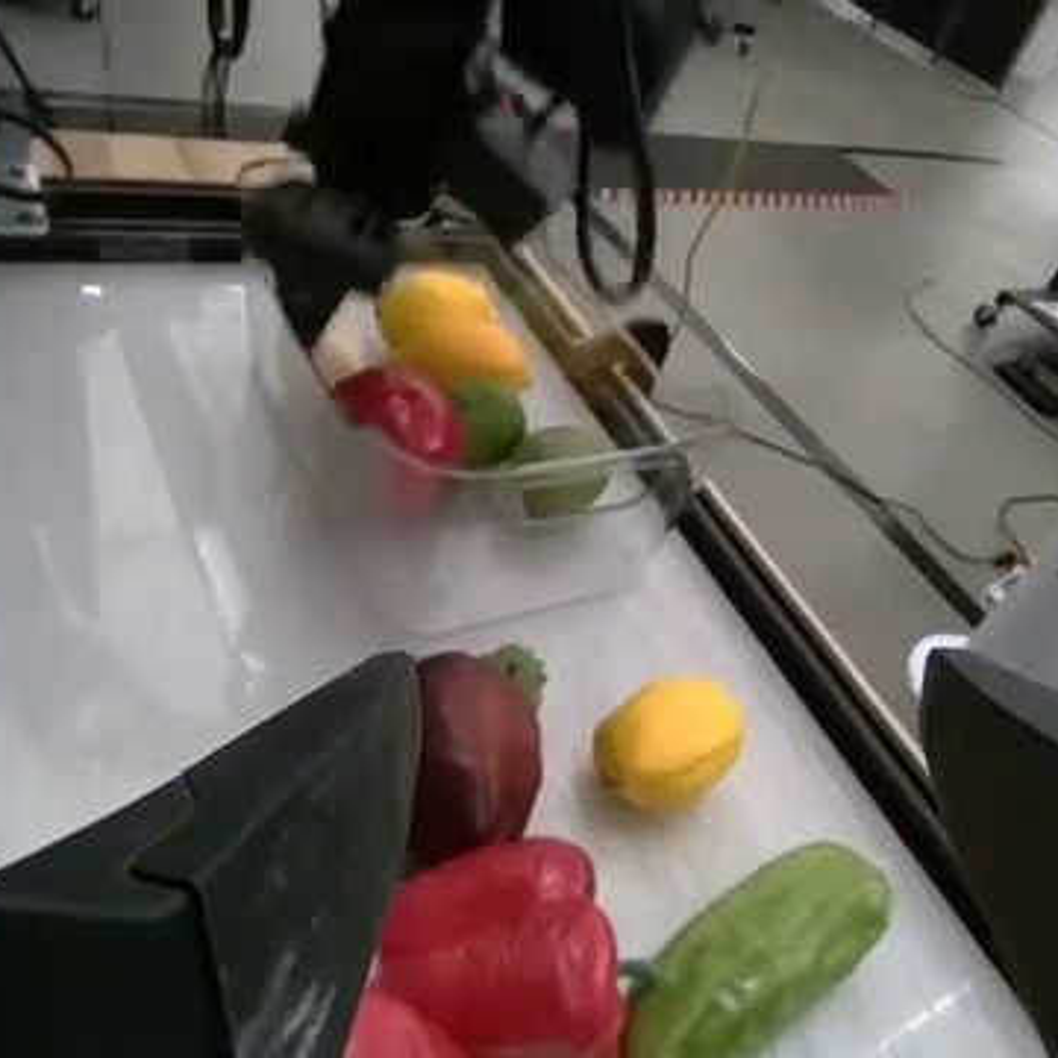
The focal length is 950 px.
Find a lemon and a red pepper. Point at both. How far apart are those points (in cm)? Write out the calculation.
Lemon: at (671, 736), depth ≈ 38.2 cm
Red pepper: at (483, 891), depth ≈ 30.0 cm
Difference in the image plane ≈ 7.4 cm
Depth difference = 38.2 - 30.0 = 8.2 cm
Distance = sqrt(difference in the image plane^2 + depth difference^2) = sqrt(7.4^2 + 8.2^2) = 11.0 cm
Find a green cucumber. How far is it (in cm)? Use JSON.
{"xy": [777, 941], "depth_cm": 32.4}
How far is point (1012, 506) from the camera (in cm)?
248.3
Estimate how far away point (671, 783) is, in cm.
37.9
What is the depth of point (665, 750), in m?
0.38
